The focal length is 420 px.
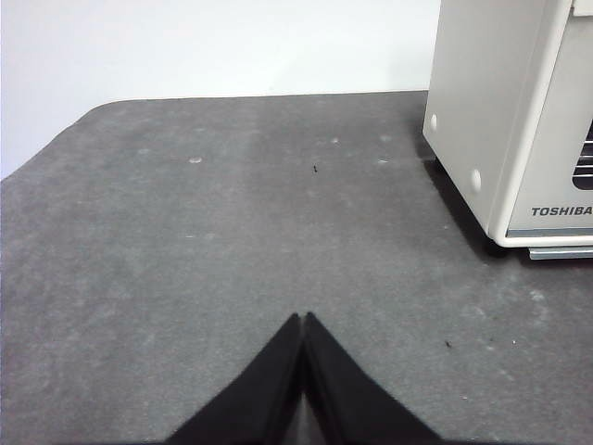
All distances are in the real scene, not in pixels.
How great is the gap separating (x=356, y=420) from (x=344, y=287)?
0.792 ft

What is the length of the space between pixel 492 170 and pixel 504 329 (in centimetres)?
10.9

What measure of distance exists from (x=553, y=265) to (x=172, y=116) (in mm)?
535

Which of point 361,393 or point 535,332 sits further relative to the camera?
point 535,332

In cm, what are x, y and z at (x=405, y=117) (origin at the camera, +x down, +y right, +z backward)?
(-15.3, 14.7, -60.8)

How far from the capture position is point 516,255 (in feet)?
1.10

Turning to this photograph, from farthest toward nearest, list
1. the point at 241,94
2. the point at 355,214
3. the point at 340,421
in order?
1. the point at 241,94
2. the point at 355,214
3. the point at 340,421

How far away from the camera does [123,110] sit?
665 millimetres

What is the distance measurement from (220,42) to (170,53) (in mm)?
84

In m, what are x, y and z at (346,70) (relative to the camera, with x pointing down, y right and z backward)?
(-0.250, 0.070, -0.693)

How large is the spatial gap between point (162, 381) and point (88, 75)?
60.9 cm

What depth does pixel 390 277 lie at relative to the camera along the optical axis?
0.32m

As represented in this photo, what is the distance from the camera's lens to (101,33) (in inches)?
25.65

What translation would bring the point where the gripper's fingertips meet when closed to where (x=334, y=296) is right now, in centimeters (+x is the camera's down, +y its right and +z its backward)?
(2.3, 2.1, -18.0)

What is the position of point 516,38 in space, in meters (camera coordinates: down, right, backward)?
(-0.113, 0.130, -0.258)

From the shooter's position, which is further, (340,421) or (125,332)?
(125,332)

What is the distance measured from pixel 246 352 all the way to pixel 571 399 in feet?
0.61

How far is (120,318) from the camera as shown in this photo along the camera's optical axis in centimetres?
29.0

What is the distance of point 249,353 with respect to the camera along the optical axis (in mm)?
263

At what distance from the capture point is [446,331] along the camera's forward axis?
0.27 metres

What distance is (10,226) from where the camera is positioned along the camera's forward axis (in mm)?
392

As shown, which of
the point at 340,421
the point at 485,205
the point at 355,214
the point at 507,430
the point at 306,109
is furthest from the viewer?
the point at 306,109

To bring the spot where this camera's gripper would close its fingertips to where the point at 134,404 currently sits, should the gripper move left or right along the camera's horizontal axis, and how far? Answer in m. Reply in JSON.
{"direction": "left", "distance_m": 0.095}

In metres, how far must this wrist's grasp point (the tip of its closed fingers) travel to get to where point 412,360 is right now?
0.16

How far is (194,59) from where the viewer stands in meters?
0.68

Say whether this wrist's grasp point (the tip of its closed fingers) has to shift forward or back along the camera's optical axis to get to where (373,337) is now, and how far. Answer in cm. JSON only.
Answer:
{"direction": "forward", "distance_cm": 14.6}
